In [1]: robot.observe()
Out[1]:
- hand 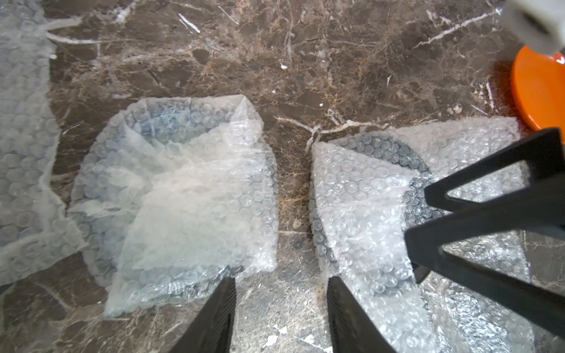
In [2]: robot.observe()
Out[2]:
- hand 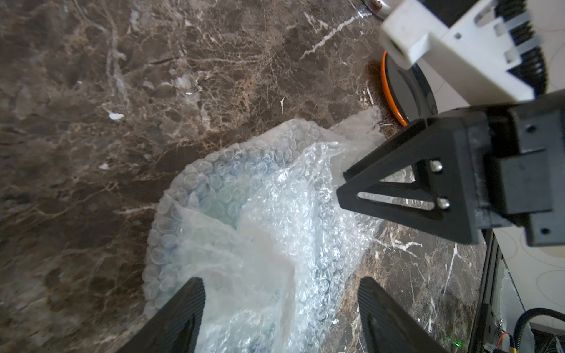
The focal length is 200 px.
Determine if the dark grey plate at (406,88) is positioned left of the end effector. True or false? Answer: false
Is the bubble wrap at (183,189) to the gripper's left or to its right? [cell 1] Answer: Left, as far as I can tell.
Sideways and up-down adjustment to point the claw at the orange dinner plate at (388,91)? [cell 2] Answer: I'd say 0.164m right and 0.060m up.
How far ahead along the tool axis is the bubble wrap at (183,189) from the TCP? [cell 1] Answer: Around 0.059m to go.
